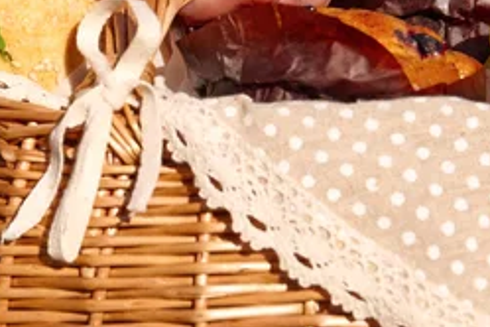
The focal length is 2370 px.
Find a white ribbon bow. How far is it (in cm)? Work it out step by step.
Location: (97, 130)
Edge pixels: (54, 257), (144, 2)
Apparent size = √((144 - 54)² + (257 - 2)²) = 270 px
True size ≈ 8.7 cm
Distance from the camera = focal length · true size / apparent size = 2370 · 8.7 / 270 = 76.4 cm
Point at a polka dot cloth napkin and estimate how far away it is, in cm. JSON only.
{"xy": [483, 253], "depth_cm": 76.6}
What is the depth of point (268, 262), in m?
0.766
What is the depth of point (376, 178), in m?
0.762
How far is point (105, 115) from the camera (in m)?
0.763
